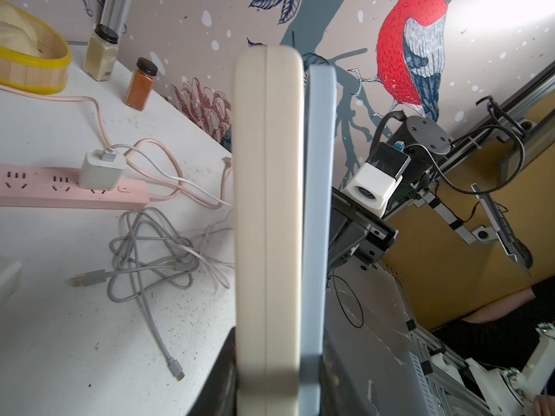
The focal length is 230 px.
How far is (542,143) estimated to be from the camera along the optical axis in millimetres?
611

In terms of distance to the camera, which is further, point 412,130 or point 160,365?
point 160,365

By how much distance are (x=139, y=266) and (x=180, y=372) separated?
14.8 cm

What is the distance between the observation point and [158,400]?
0.271m

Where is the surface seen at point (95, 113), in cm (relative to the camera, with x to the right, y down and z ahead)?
(-38.2, -18.7, 47.8)

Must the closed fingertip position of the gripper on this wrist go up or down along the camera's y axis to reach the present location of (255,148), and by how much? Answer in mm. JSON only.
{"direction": "up", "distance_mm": 62}

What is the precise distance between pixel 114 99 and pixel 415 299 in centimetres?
134.0

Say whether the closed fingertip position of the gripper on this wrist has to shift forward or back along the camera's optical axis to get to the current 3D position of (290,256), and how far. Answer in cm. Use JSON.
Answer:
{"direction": "back", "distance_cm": 3.6}

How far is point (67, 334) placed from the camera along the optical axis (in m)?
0.254

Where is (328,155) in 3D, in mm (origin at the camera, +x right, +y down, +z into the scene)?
(13, -13, 61)

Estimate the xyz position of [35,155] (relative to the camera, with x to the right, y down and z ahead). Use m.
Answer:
(-0.370, -0.075, 0.348)

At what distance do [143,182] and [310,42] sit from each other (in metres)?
0.560

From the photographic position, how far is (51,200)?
30.5cm

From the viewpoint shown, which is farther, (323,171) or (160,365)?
(160,365)

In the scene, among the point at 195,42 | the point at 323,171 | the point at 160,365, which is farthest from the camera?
the point at 195,42

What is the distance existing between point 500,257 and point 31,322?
1.355m

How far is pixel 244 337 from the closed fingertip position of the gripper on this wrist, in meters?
0.037

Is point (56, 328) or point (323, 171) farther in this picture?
point (56, 328)

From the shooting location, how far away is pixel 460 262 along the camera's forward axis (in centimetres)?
99.2

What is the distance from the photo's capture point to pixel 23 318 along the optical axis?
0.240m

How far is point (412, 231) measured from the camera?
948 millimetres

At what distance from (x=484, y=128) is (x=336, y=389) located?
2.798 ft

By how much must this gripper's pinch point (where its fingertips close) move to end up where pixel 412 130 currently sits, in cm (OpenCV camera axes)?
(15.6, -13.2, 17.4)

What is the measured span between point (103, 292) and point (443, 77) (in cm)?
87.9

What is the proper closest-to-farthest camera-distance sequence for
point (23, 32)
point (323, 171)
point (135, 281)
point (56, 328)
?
point (323, 171) < point (56, 328) < point (135, 281) < point (23, 32)

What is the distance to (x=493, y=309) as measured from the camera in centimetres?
104.3

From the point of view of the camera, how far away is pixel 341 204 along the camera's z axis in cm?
26.9
